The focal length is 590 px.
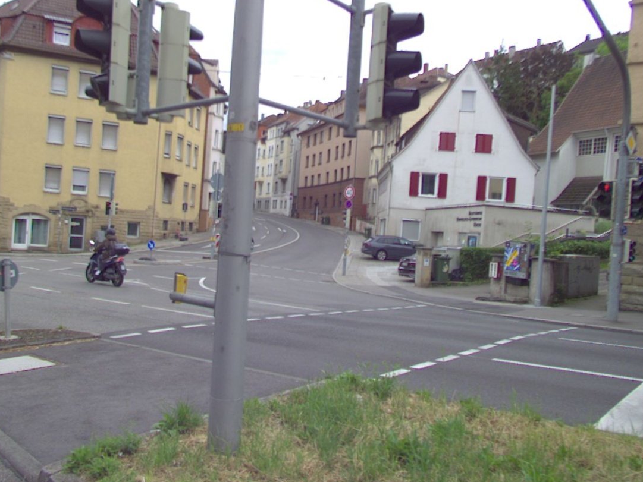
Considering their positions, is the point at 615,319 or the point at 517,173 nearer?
the point at 615,319

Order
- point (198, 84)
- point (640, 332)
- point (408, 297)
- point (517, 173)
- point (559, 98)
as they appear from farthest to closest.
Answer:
point (559, 98) > point (517, 173) > point (408, 297) > point (640, 332) > point (198, 84)

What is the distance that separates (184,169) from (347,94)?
43970 millimetres

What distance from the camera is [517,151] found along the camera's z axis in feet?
132

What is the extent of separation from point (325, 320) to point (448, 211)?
27.3 metres

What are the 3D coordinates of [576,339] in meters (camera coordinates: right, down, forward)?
(3.87, 1.47, 9.59)

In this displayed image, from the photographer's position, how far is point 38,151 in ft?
122

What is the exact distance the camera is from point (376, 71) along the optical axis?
4.26m

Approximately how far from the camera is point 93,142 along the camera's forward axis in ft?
128

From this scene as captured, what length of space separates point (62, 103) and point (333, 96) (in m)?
38.5

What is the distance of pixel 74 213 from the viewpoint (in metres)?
38.8

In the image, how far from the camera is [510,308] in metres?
15.3

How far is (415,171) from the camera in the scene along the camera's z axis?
40213mm

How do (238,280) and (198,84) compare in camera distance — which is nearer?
(198,84)

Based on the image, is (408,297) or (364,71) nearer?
(364,71)

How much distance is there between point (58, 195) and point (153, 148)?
7.25 meters

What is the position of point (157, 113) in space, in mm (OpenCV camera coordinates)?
(-11602, -8759, 40817)

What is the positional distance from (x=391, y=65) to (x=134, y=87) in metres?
1.86

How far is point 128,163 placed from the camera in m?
40.0

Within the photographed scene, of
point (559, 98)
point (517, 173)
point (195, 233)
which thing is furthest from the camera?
point (559, 98)

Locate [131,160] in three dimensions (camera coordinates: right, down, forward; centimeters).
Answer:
(-1326, -546, 4011)

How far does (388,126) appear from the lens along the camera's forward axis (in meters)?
59.8

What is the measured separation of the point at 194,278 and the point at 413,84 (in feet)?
54.7
